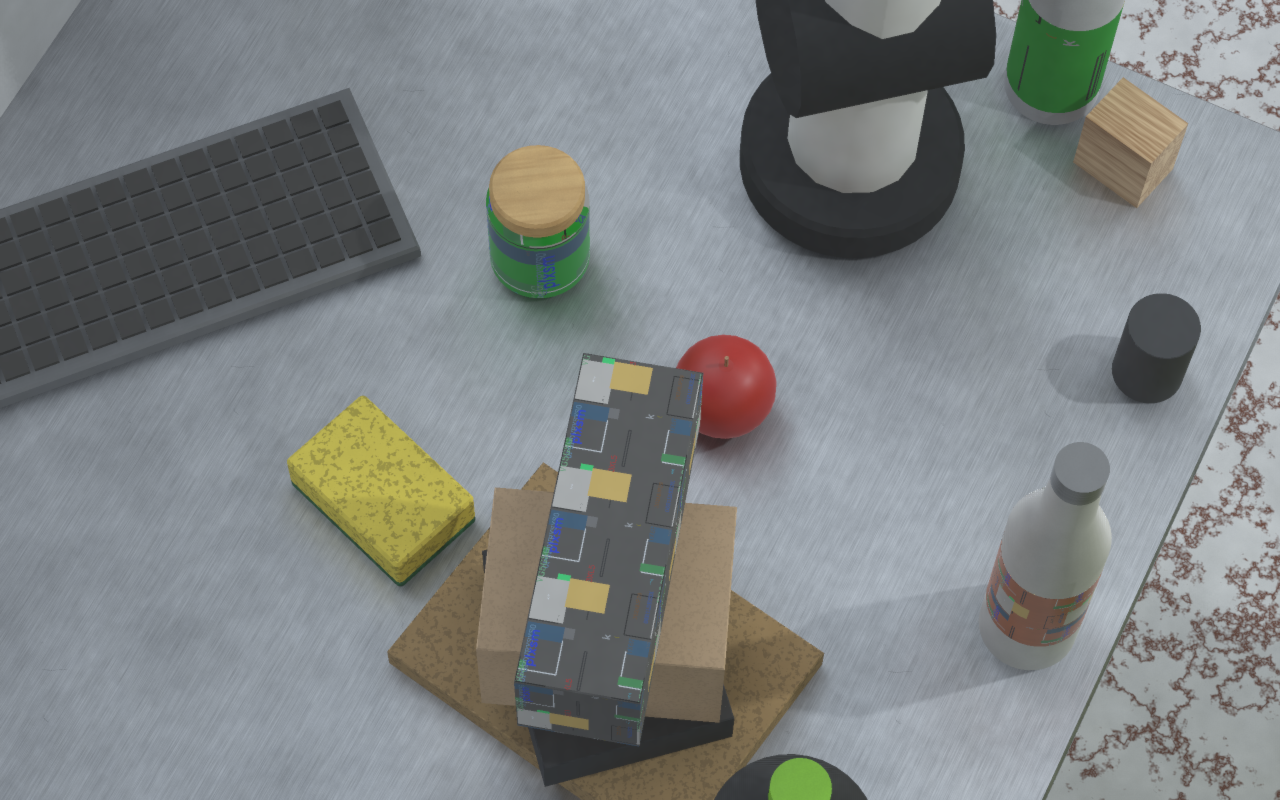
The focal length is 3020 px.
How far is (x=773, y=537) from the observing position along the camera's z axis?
185.7 centimetres

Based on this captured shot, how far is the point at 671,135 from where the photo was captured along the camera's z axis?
6.496 feet

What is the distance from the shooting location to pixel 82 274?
1.912 m

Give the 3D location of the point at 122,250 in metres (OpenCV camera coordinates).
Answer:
(-0.329, -0.095, 1.919)

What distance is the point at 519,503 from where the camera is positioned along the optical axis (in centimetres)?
171.0

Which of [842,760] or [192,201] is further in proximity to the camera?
[192,201]

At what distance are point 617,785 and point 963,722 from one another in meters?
0.213

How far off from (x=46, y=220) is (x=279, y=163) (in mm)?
153

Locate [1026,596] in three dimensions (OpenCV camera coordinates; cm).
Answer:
(22.1, 11.2, 172.5)

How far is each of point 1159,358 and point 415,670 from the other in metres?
0.490

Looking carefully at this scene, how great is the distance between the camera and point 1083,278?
1.937 metres

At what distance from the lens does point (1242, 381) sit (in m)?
2.730

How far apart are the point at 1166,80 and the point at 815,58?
3.898ft

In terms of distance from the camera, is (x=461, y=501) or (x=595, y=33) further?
(x=595, y=33)

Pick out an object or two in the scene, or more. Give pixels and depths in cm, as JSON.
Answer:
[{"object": "bottle", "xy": [1049, 563], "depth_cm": 168.7}, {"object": "jar", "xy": [538, 221], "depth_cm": 184.3}]

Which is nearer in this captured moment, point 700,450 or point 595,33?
point 700,450

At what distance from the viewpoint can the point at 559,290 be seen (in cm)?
191.7

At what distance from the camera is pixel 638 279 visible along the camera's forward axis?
1933mm
